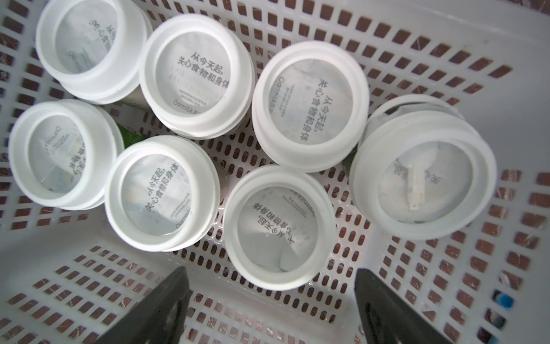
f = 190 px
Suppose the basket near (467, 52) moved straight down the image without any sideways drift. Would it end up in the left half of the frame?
no
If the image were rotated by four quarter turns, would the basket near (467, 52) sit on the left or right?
right
